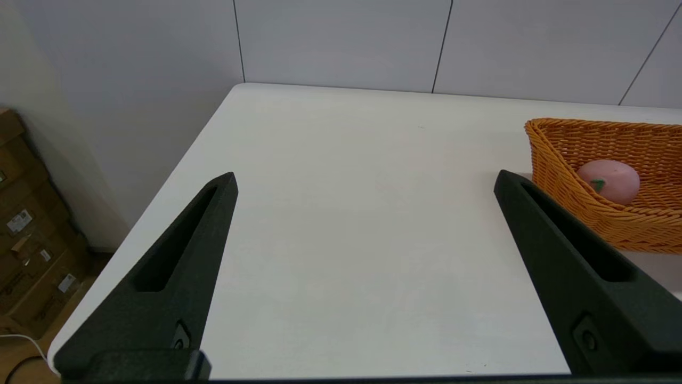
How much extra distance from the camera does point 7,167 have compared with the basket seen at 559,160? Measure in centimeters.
about 42.9 cm
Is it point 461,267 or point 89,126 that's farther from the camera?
point 89,126
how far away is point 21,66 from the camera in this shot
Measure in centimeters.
about 68.3 cm
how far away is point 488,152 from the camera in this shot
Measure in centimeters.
about 54.9 cm
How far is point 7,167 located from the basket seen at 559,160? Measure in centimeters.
about 111.6 cm
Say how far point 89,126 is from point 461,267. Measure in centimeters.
about 84.2 cm
